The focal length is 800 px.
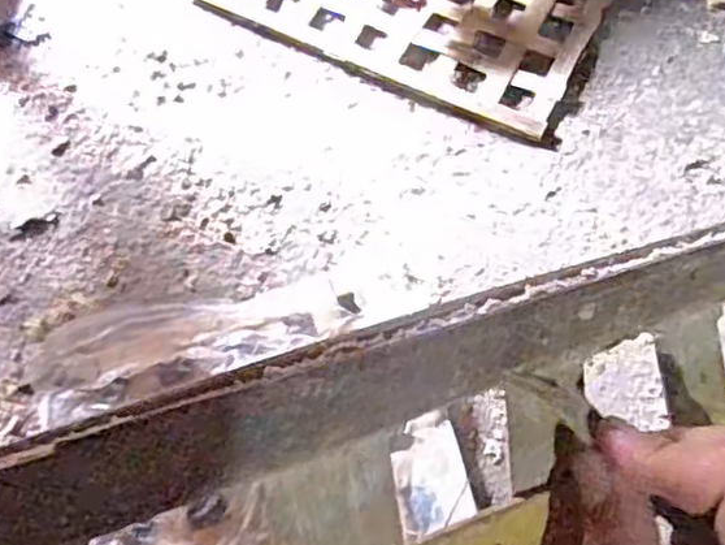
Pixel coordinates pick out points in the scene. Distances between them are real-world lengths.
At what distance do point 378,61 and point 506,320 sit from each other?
0.865 metres

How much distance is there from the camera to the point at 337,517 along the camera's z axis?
21.2 cm

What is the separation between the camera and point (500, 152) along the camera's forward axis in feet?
3.215

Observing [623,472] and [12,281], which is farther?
[12,281]

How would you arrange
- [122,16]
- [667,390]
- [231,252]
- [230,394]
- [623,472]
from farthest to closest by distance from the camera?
1. [122,16]
2. [231,252]
3. [667,390]
4. [623,472]
5. [230,394]

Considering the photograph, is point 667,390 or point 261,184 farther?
point 261,184

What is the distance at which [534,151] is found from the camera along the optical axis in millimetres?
975

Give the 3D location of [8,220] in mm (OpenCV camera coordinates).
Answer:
(-421, -64, 981)

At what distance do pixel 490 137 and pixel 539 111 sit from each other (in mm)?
73

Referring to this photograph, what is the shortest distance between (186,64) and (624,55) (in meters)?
0.574

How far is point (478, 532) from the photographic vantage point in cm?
23.7

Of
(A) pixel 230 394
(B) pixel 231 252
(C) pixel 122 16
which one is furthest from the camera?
(C) pixel 122 16

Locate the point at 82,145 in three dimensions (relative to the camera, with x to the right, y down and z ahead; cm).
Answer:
(-34.8, -16.0, 101.6)

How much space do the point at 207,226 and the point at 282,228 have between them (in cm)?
8.9

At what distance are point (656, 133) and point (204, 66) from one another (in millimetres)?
589

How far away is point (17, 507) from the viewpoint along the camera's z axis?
0.173 metres

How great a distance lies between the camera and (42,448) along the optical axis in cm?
17.3

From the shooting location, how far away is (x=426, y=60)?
3.401ft

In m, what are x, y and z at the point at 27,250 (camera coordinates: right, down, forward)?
(-0.391, -0.028, 0.964)

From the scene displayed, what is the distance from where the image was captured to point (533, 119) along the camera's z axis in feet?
3.247

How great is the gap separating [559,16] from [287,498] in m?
0.972

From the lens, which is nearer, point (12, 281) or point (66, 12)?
point (12, 281)

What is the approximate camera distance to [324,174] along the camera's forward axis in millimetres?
978
